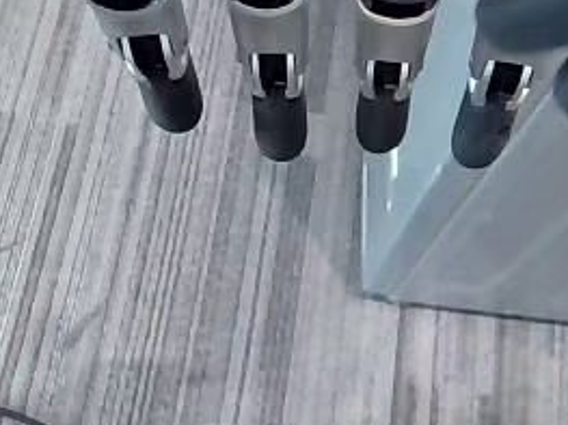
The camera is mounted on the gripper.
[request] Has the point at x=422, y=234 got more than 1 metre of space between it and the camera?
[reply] No
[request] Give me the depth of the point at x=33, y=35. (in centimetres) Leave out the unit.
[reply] 77.3
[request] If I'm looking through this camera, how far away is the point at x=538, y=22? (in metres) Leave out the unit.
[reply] 0.062
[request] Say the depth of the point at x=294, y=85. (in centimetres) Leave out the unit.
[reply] 17.7
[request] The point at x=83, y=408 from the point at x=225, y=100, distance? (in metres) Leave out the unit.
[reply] 0.345
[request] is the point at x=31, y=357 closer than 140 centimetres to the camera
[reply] Yes
